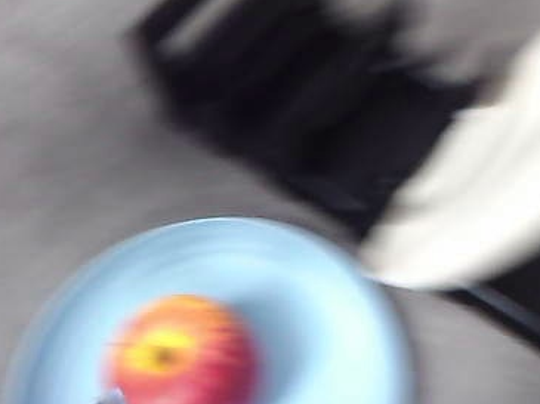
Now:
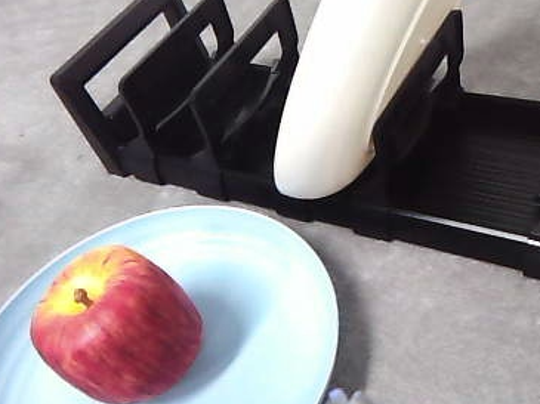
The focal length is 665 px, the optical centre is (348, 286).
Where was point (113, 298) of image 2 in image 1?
[198, 372]
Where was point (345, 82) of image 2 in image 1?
[489, 262]
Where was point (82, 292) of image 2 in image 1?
[163, 349]
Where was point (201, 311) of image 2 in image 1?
[259, 337]
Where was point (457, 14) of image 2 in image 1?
out of view
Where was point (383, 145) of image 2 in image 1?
hidden
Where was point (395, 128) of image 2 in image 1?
hidden
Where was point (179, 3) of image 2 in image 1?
out of view
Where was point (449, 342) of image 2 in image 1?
out of view
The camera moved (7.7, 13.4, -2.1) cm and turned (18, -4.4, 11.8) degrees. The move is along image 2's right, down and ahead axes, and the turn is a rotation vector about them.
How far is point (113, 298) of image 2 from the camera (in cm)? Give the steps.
Same point in image 1: (198, 372)
Lens distortion: small
With the camera's turn undone = (198, 372) rotated by (-18, 4.4, -11.8) degrees = (284, 625)
Parallax in y = 625 - 298 = 327 px
Pixels from centre = 625 - 286 = 339 px
Depth = (focal length * move down - pixels from centre * move ahead) / parallax = (665 * 13.4 - 339 * (-2.1)) / 327 = (8911 - (-711.9)) / 327 = 9622.9 / 327 = 29.4 cm
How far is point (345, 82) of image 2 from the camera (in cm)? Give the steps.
Same point in image 1: (489, 262)
Lens distortion: small
With the camera's turn undone = (489, 262) rotated by (-18, 4.4, -11.8) degrees = (563, 440)
Parallax in y = 440 - 82 = 358 px
Pixels from centre = 440 - 286 = 154 px
Depth = (focal length * move down - pixels from centre * move ahead) / parallax = (665 * 13.4 - 154 * (-2.1)) / 358 = (8911 - (-323.4)) / 358 = 9234.4 / 358 = 25.8 cm
